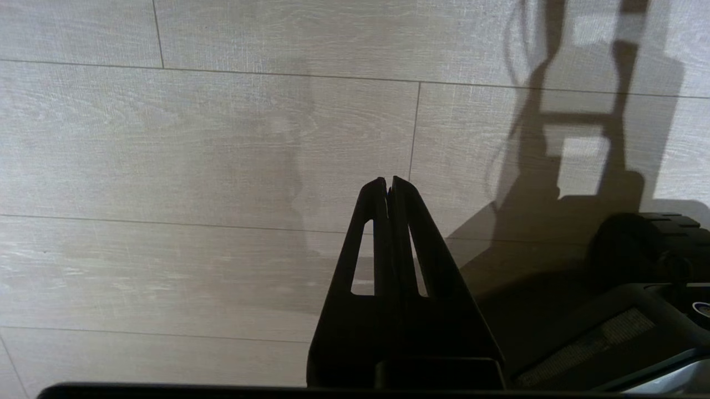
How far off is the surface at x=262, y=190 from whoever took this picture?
Around 45.6 cm.
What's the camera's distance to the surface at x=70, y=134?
Around 43.5 cm.
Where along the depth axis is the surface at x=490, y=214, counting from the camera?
Around 46.2 cm.
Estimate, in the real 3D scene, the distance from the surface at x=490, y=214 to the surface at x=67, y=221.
Around 56.2 cm.
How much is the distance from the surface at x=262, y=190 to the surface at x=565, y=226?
Around 39.0 cm.
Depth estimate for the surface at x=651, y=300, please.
Around 28.6 cm.
